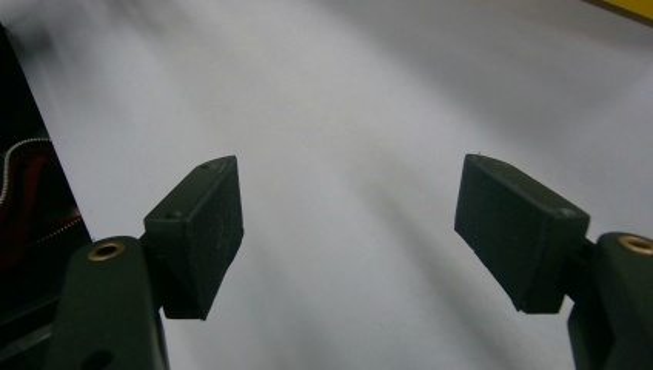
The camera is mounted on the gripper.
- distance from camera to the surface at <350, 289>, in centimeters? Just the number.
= 15
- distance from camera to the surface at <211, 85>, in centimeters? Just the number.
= 22
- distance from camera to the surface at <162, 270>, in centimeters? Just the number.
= 7
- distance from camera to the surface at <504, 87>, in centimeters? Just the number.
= 16
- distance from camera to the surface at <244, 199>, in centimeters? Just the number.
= 18
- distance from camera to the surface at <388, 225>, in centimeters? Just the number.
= 15
